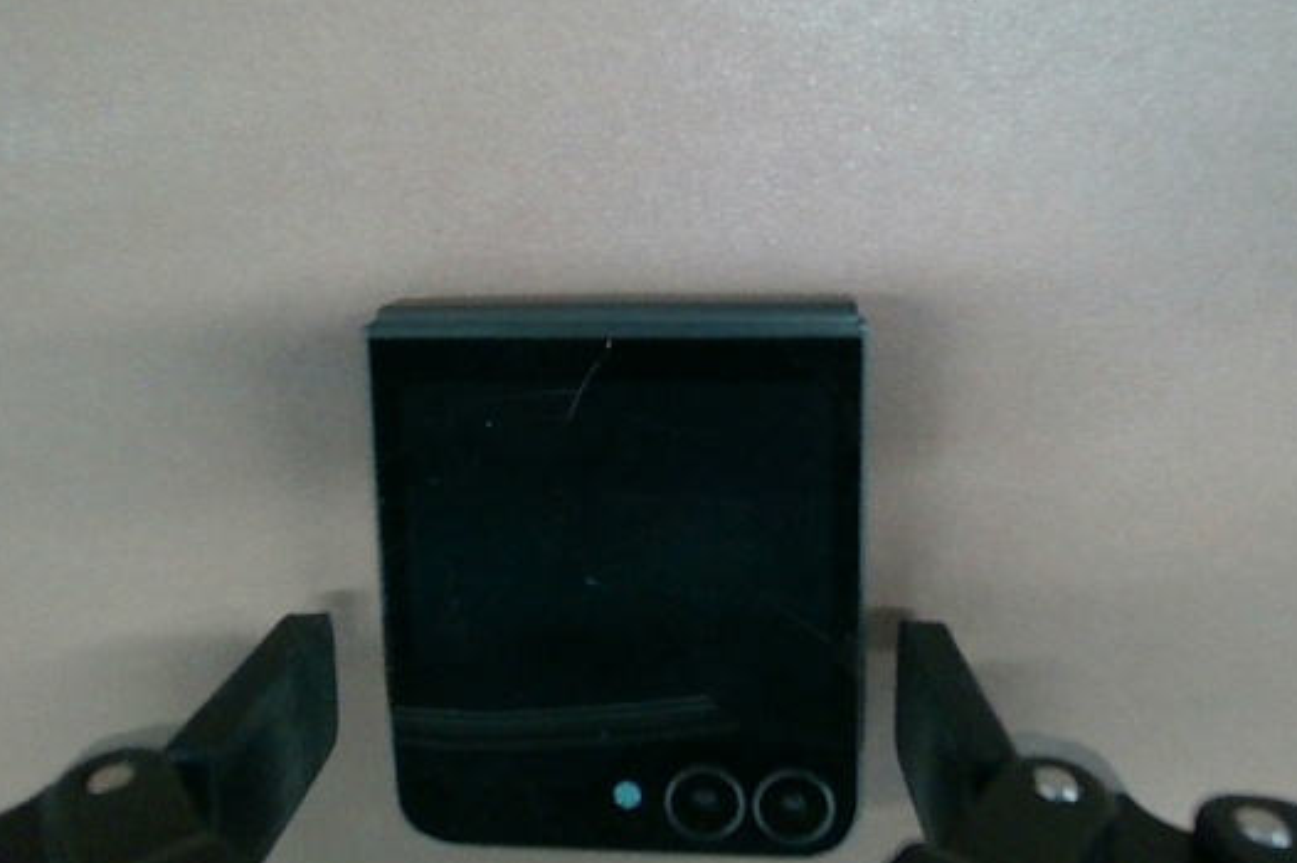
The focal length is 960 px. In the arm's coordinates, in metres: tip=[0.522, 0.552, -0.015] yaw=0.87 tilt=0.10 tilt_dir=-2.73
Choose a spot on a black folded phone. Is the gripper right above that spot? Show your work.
Black folded phone: pixel (617, 560)
Where the gripper would land: (624, 639)
Offset right in the picture: about 0.003 m
Offset up in the picture: about 0.023 m
Picture right, in the arm's axes = (cos(yaw), sin(yaw)) = (cos(0.87), sin(0.87)) = (0.645, 0.764)
Picture up, in the arm's axes = (-sin(yaw), cos(yaw)) = (-0.764, 0.645)
Move = offset right * picture right + offset up * picture up = 0.003 * (0.645, 0.764) + 0.023 * (-0.764, 0.645) = (-0.016, 0.017) m
New position = tip + move = (0.522, 0.552) + (-0.016, 0.017) = (0.506, 0.569) m
Distance to move = sqrt((-0.016)^2 + 0.017^2) = 0.023 m
Lined up (within 0.02 m)? 0.023 >= 0.02, so no
